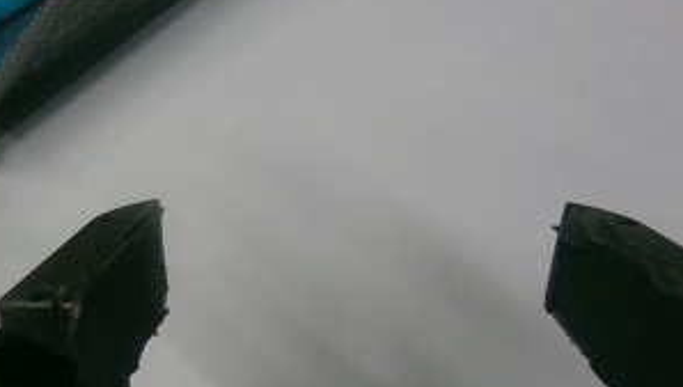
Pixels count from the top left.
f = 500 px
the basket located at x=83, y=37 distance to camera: 273 millimeters
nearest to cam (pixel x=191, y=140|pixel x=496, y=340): pixel x=496, y=340
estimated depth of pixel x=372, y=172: 242 millimeters
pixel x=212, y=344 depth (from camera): 197 millimeters
